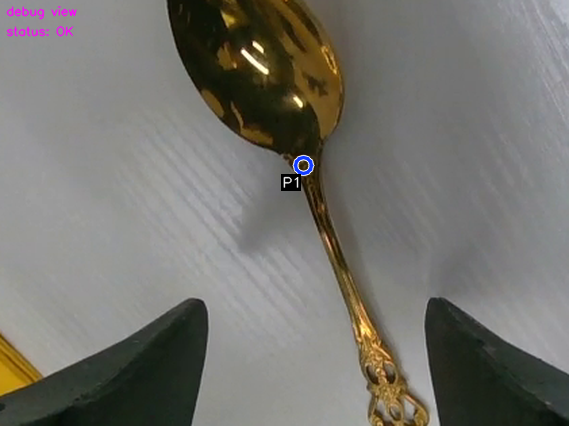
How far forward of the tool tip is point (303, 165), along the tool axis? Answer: The along-axis distance from the fingertips to point (303, 165) works out to 0.020 m.
